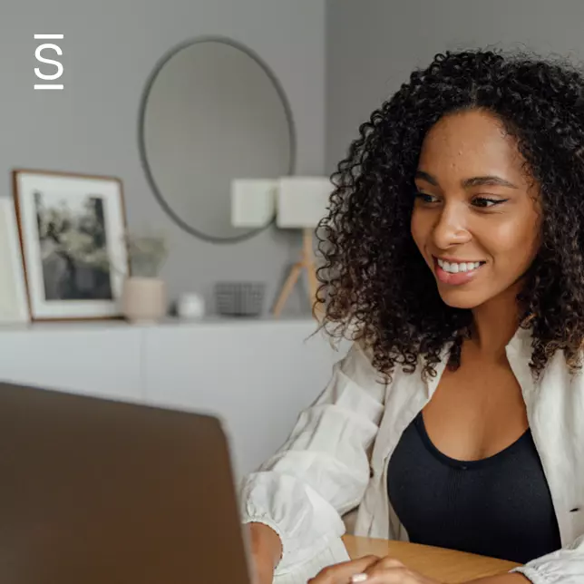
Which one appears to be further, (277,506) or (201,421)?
(277,506)

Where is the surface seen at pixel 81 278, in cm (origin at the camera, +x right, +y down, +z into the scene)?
(-81, -5, 327)

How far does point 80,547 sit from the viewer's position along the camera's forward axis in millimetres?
550

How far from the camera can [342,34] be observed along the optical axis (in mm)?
4035

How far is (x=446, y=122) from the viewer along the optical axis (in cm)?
132

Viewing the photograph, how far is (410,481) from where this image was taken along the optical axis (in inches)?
55.2

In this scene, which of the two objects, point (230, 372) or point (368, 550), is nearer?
point (368, 550)

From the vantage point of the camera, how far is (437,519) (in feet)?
4.50

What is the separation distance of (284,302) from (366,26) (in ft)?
4.31

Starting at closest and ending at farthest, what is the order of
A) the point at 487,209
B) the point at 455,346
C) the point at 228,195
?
the point at 487,209 < the point at 455,346 < the point at 228,195

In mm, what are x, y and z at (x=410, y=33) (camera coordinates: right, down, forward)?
(503, -1101, 3598)

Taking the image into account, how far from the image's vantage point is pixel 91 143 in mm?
3410

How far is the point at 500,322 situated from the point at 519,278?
0.10m

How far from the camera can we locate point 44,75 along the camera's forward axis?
3.29 m

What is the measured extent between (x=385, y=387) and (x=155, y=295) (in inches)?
71.3

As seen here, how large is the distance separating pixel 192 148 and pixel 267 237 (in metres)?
0.56

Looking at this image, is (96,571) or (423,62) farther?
(423,62)

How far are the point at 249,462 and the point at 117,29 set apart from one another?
1.83m

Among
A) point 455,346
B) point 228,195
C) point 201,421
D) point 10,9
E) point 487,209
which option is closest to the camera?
point 201,421

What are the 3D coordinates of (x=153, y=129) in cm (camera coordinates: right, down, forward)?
(-58, -69, 358)

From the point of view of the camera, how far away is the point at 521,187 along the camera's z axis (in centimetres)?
126

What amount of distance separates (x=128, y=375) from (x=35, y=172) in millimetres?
862

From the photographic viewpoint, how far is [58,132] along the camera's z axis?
3.32 m
